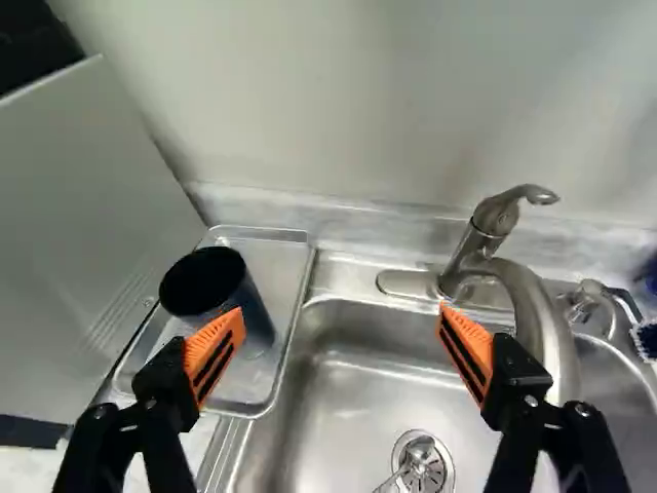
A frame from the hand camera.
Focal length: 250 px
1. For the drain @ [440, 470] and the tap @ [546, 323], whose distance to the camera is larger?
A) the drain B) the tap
A
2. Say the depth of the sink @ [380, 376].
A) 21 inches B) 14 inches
A
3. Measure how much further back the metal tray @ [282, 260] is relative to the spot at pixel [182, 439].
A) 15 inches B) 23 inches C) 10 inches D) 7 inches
D
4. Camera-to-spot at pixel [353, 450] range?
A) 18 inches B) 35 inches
A
